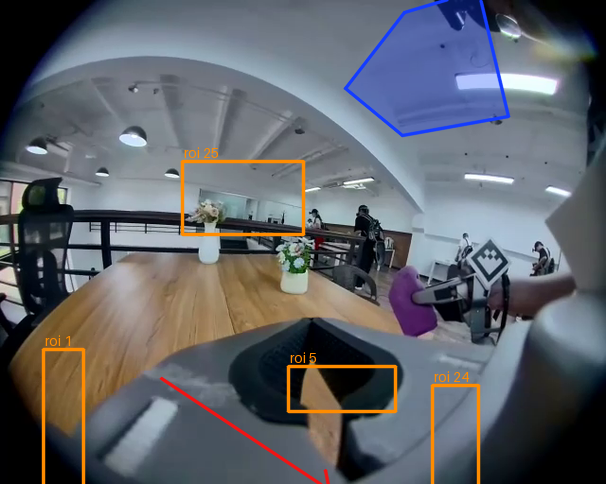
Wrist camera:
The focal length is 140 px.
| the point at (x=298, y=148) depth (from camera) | 397 centimetres. |
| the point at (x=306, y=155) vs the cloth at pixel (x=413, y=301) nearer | The cloth at pixel (x=413, y=301). |
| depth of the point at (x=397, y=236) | 454 centimetres. |
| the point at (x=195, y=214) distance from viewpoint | 54 centimetres. |
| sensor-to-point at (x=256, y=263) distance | 77 centimetres. |
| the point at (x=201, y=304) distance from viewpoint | 32 centimetres. |
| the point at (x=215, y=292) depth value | 40 centimetres. |
